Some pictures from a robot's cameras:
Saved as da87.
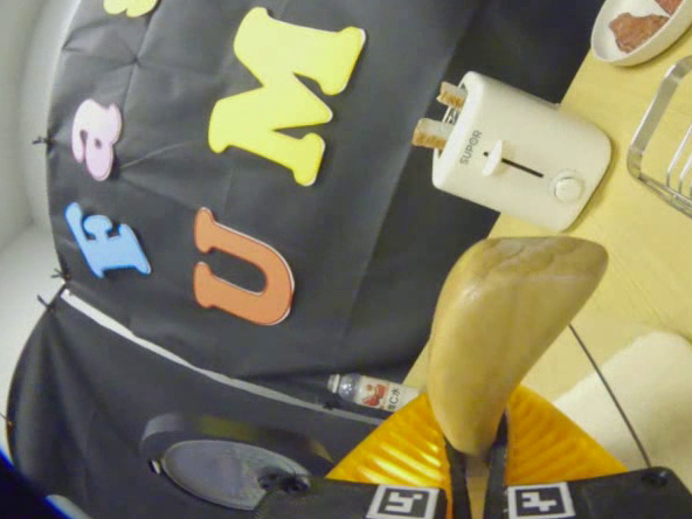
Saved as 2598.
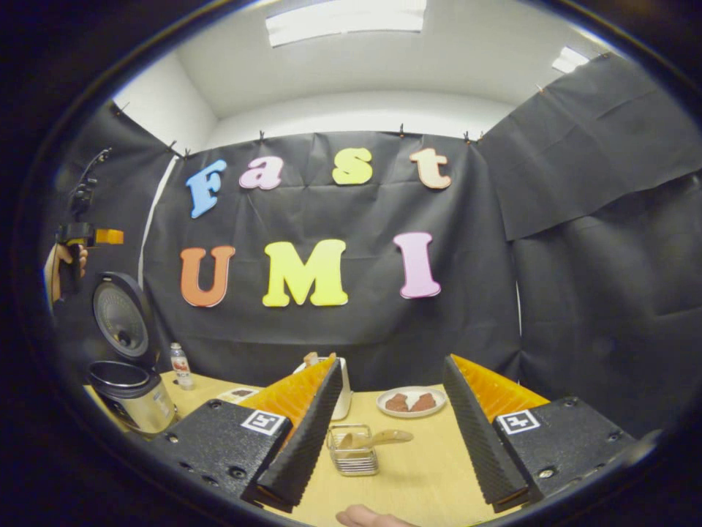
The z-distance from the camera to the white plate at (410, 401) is 557 mm.
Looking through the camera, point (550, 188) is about 640 mm away.
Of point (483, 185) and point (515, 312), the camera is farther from point (483, 185).
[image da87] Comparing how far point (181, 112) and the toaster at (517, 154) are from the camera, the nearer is the toaster at (517, 154).
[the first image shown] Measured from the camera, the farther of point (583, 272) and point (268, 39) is point (268, 39).
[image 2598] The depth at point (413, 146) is 1127 mm.
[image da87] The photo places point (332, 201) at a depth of 785 mm.
